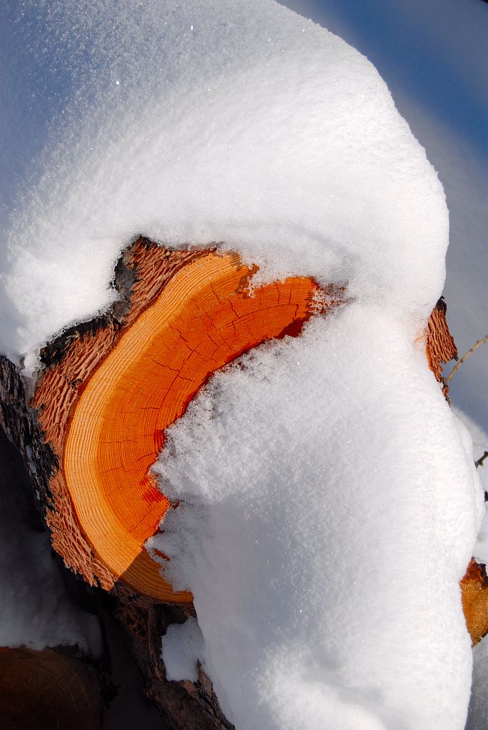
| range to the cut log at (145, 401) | 0.528 metres |
